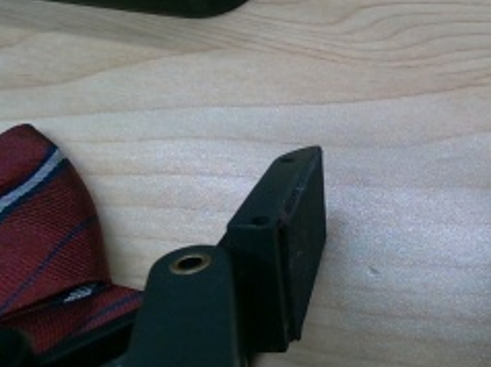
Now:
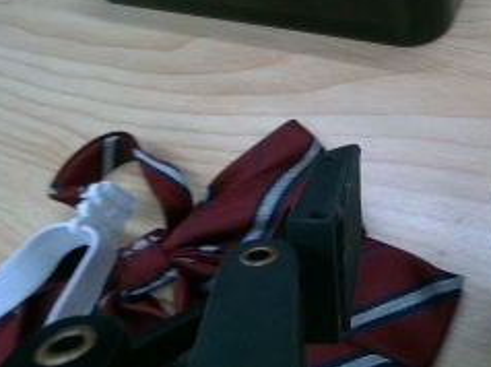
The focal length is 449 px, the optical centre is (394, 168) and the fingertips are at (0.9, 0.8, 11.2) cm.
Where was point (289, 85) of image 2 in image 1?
[32, 76]
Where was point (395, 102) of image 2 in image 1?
[178, 90]
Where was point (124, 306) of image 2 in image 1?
out of view
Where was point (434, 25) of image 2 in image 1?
out of view
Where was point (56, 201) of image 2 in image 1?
out of view
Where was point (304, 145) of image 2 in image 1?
[39, 158]
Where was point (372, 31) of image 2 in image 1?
out of view
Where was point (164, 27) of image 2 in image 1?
out of view
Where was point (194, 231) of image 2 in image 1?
out of view
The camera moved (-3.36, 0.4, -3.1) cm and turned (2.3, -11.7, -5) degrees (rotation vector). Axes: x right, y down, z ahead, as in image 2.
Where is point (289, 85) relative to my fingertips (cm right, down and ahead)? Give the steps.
Same point in image 1: (32, 76)
Lens distortion: small
Without the rotation = (32, 76) rotated by (-2.3, 11.7, 5) degrees = (172, 81)
Parallax in x = 172 - 289 = -117 px
Pixels from centre = 172 - 394 = -222 px
Depth = (focal length × move right - pixels from centre × move ahead) / parallax = (449 × (-3.36) - (-222) × (-3.1)) / (-117) = (-1508.64 - 688.2) / (-117) = -2196.84 / (-117) = 18.8 cm
Right of the camera = (x - centre x) × depth / focal length = (289 - 394) × 18.8 / 449 = -4.4 cm
Down from the camera = (y - centre y) × depth / focal length = (85 - 168) × 18.8 / 449 = -3.5 cm
From the fingertips = (right, down, depth) - fingertips = (-4.4, -3.5, 18.8) - (0.9, 0.8, 11.2) = (-5.3, -4.3, 7.6) cm
Between the fingers? no
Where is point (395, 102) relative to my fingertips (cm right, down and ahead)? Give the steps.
Same point in image 1: (178, 90)
Lens distortion: small
Without the rotation = (178, 90) rotated by (-2.3, 11.7, 5) degrees = (289, 100)
Parallax in x = 289 - 395 = -106 px
Pixels from centre = 289 - 394 = -105 px
Depth = (focal length × move right - pixels from centre × move ahead) / parallax = (449 × (-3.36) - (-105) × (-3.1)) / (-106) = (-1508.64 - 325.5) / (-106) = -1834.14 / (-106) = 17.3 cm
Right of the camera = (x - centre x) × depth / focal length = (395 - 394) × 17.3 / 449 = 0.0 cm
Down from the camera = (y - centre y) × depth / focal length = (102 - 168) × 17.3 / 449 = -2.5 cm
From the fingertips = (right, down, depth) - fingertips = (0.0, -2.5, 17.3) - (0.9, 0.8, 11.2) = (-0.9, -3.3, 6.1) cm
Between the fingers? no
